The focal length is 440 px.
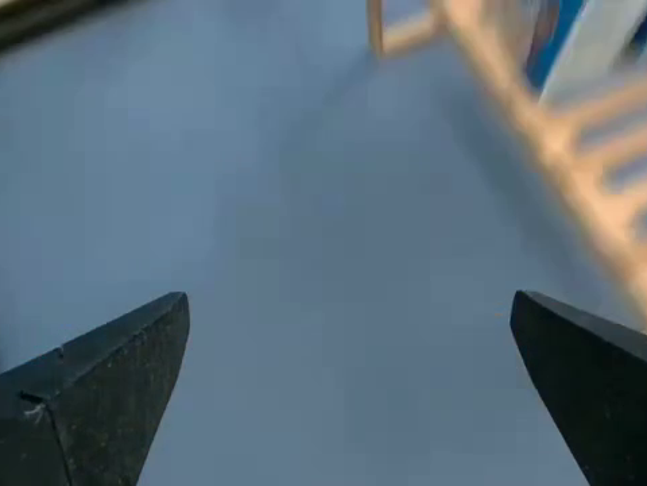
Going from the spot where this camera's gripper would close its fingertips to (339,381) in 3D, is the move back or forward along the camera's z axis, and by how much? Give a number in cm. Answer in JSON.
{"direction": "forward", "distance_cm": 26.5}

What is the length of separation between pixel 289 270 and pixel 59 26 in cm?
48.0

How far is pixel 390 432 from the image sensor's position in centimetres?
35.5

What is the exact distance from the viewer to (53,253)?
0.458 m

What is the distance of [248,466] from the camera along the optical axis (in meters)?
0.361

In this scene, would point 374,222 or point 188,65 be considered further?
point 188,65

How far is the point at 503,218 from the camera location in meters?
0.402

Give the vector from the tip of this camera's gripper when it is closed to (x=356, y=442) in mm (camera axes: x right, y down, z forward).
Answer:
(18, 144, 247)

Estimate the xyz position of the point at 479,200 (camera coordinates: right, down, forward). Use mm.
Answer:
(146, -40, 411)

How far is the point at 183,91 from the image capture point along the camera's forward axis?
1.661 feet

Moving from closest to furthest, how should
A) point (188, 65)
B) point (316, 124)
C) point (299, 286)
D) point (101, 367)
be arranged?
point (101, 367)
point (299, 286)
point (316, 124)
point (188, 65)

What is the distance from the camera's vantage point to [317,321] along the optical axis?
1.296 feet

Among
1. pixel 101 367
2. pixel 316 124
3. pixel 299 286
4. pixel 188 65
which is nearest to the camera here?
pixel 101 367

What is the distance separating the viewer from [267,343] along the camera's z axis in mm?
395

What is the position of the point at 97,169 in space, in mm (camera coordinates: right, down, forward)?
(-255, -83, 487)

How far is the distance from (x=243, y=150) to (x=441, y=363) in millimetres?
289

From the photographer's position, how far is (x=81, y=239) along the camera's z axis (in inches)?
18.04

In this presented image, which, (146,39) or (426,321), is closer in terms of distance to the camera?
(426,321)

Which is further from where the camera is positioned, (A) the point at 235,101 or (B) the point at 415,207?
(A) the point at 235,101

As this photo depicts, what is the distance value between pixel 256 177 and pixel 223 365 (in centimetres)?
18.9

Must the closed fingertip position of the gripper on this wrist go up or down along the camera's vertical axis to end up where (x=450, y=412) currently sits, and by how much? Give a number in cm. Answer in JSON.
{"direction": "down", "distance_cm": 11.9}

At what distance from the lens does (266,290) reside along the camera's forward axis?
16.20 inches

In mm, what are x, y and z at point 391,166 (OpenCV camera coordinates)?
(67, -76, 435)

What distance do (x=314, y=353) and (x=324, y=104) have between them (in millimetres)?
260

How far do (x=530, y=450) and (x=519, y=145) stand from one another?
270 millimetres

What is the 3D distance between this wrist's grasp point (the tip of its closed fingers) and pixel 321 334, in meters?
0.288

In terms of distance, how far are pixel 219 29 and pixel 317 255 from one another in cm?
32.2
